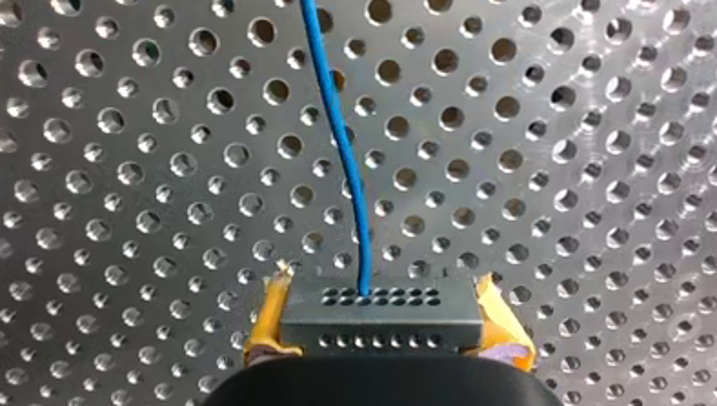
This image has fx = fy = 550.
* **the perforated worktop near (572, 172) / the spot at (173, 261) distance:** 16.0 centimetres
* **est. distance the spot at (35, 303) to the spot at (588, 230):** 22.7 centimetres
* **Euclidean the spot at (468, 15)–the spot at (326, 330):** 12.6 centimetres
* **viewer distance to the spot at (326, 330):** 10.9 centimetres
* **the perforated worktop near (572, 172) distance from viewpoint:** 20.9 centimetres
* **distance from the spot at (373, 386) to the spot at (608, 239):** 17.5 centimetres
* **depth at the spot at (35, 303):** 22.7 centimetres
